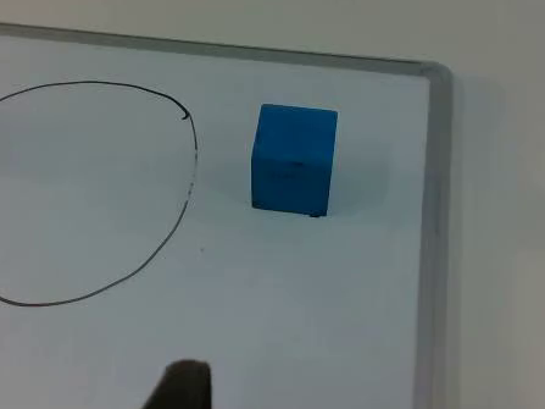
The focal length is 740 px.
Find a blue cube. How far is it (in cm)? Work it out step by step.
Pixel: (293, 159)
Endpoints: (286, 211), (299, 107)
Size in the image = √((299 - 286)² + (211 - 107)²) = 105 px
Physical size ≈ 6.6 cm
Depth = focal length × physical size / size in the image = 740 × 6.6 / 105 = 46.5 cm
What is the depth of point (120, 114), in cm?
54.9
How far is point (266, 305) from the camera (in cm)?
43.2
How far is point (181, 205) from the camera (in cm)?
48.6
